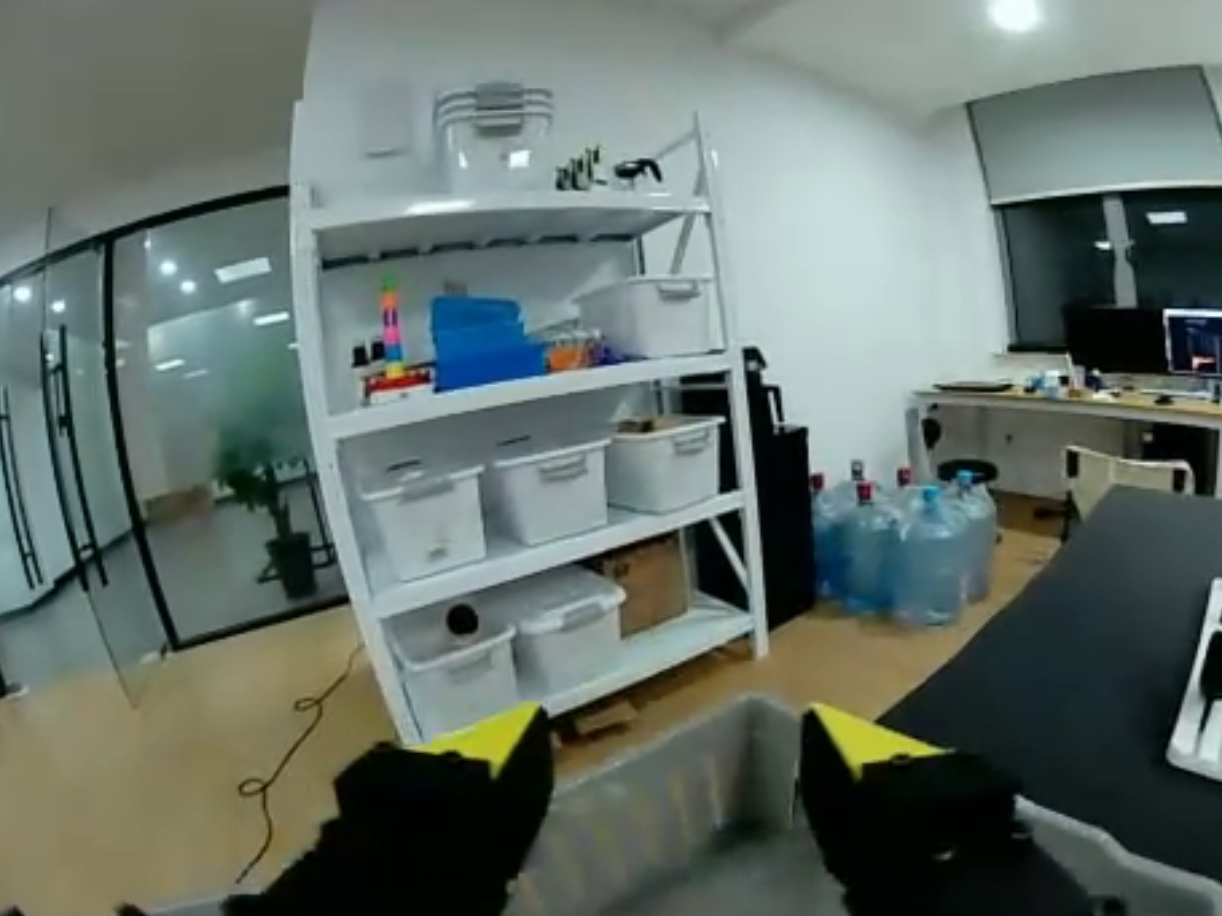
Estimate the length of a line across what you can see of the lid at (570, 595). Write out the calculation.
Physical size ≈ 33.7 cm
Edge pixels: (501, 617), (617, 582)
Size in the image = sqrt((617 - 501)^2 + (617 - 582)^2) = 121 px
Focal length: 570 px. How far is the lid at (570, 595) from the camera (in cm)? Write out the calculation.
Depth = focal length * physical size / size in the image = 570 * 33.7 / 121 = 158.8 cm
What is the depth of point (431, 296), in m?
1.559
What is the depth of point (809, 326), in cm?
233.7
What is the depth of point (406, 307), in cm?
152.5
